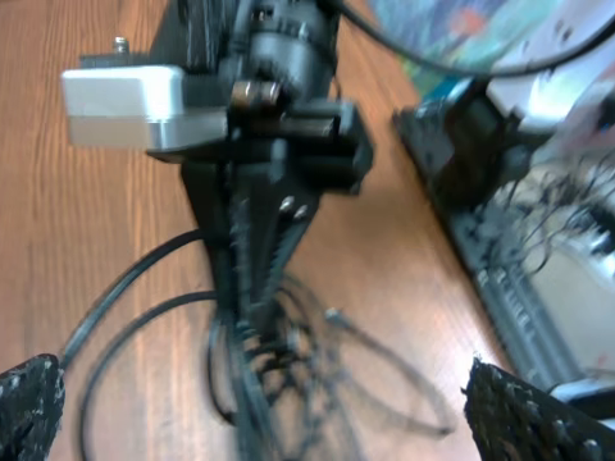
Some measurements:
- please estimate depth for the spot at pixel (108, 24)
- 664 mm
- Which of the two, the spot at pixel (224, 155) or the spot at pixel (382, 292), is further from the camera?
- The spot at pixel (382, 292)
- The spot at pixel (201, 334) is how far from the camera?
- 428 mm
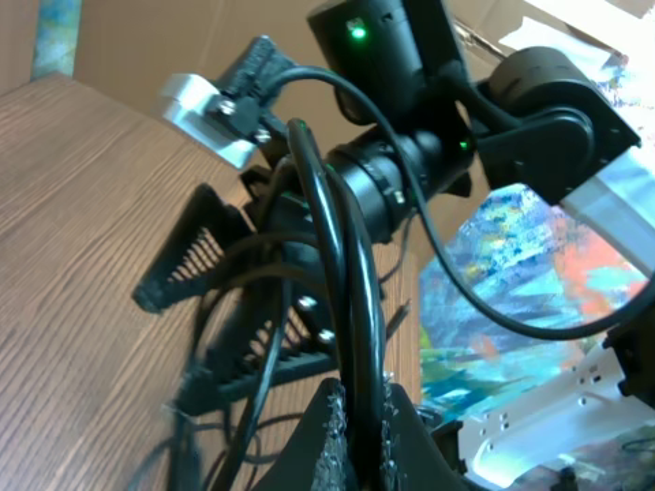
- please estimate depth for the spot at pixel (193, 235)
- 268 mm
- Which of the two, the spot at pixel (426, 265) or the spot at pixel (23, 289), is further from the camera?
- The spot at pixel (426, 265)
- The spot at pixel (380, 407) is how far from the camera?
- 84 mm
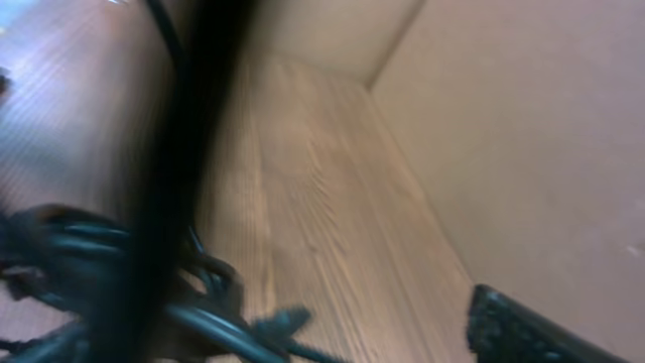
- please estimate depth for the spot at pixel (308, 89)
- 860 mm
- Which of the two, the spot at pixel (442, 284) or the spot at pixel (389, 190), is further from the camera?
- The spot at pixel (389, 190)
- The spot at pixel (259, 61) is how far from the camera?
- 856 mm
